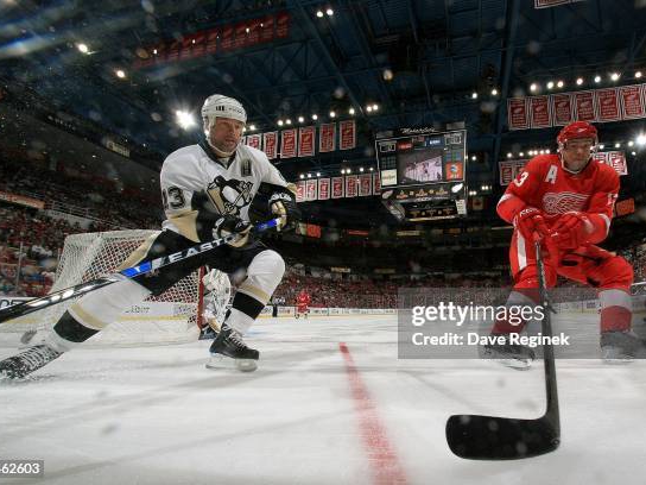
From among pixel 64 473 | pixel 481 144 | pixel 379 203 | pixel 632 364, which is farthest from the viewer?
pixel 379 203

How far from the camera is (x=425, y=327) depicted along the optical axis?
578 cm

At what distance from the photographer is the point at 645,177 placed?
70.1 ft

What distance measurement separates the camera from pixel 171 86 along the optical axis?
13.3m

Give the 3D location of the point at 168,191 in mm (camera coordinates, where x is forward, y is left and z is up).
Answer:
(2155, 855, 279)

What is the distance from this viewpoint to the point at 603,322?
7.21 feet

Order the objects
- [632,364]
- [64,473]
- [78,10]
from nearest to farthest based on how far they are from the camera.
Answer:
[64,473] < [632,364] < [78,10]

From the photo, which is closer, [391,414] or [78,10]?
[391,414]

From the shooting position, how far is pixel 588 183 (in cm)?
238

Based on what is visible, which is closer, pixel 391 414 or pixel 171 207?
pixel 391 414

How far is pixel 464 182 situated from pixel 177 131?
12661 millimetres

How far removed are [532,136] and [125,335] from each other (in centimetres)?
1800

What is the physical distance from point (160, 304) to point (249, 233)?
4.13 meters

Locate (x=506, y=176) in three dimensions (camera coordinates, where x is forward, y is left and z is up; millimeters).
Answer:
(12971, -6252, 2244)

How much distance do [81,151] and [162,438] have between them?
18.5 metres

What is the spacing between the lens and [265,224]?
7.73 feet

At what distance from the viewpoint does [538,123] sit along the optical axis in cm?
1013

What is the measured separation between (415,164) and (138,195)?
1561cm

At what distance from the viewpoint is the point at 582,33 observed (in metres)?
10.5

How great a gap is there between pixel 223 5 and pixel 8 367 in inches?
464

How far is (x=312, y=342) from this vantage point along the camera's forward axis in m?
3.97

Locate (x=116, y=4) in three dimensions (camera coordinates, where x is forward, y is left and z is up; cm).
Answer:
(1032, 543, 629)

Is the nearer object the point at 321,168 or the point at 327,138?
the point at 327,138
